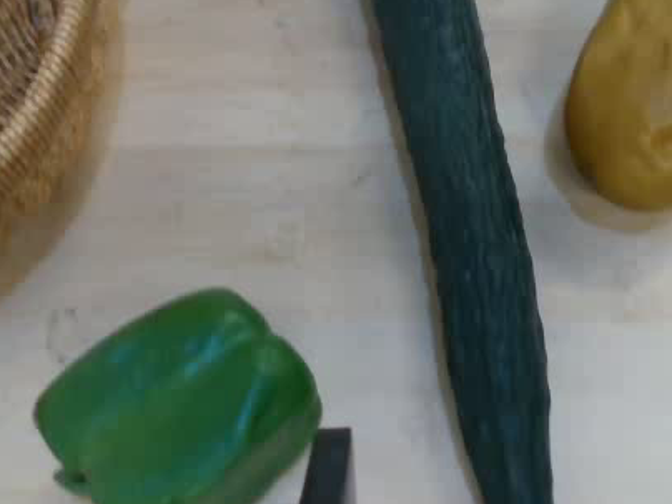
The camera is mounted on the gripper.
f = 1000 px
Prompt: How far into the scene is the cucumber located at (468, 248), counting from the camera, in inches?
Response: About 13.8 in from the camera.

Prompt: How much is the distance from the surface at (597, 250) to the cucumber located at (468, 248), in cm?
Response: Roughly 5.9 cm in a straight line.

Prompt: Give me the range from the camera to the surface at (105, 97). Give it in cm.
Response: I'd estimate 43.0 cm.

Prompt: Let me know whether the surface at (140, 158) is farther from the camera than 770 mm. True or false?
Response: false

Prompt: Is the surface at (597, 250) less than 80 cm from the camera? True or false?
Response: true

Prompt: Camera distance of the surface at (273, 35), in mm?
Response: The surface at (273, 35) sits about 427 mm away.

